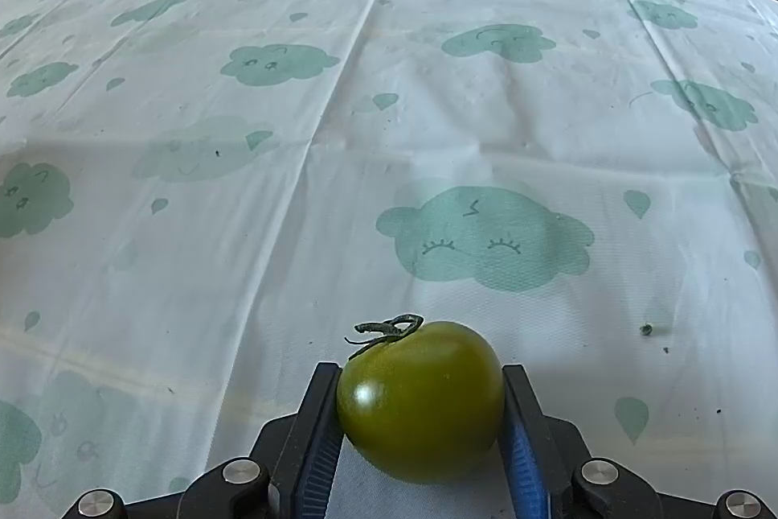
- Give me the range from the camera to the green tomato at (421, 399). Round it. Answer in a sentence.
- The depth is 9 cm.
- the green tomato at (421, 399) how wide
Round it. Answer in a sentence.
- I'd put it at 3 cm.
